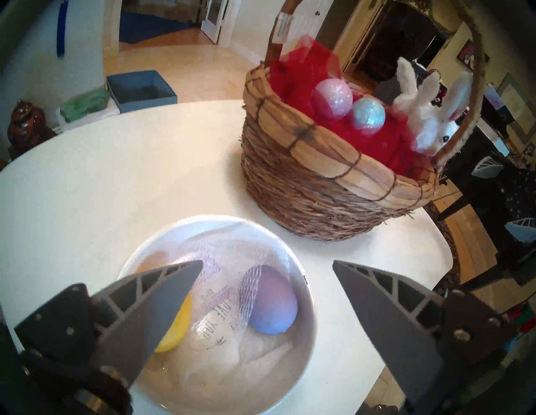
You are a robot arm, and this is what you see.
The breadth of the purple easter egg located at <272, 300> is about 3.4 cm.
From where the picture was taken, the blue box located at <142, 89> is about 119.9 cm away.
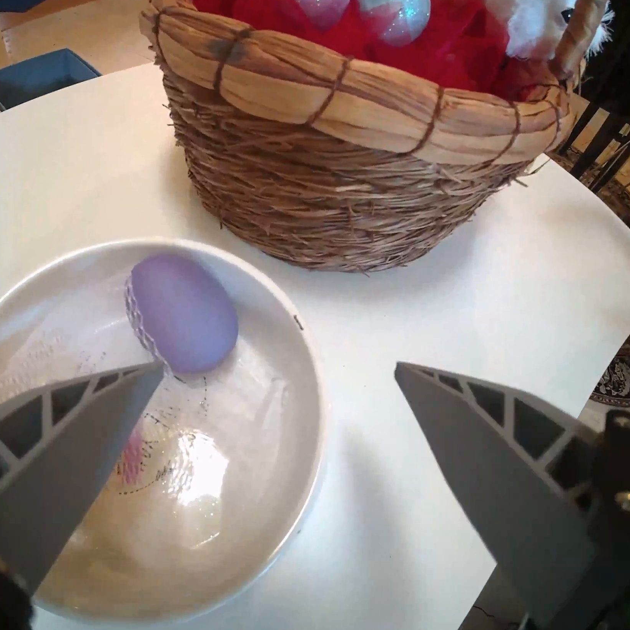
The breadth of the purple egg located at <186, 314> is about 5.3 cm.
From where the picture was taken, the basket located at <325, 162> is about 15.3 cm away.
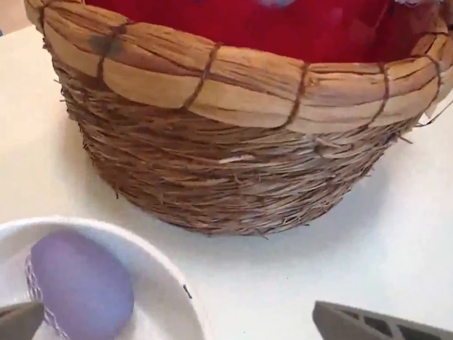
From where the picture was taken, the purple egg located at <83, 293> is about 18.1 cm away.
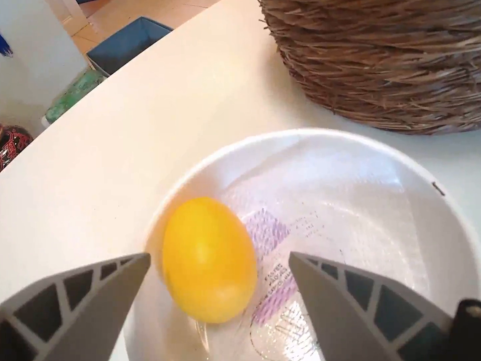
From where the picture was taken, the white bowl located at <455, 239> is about 11.7 cm away.
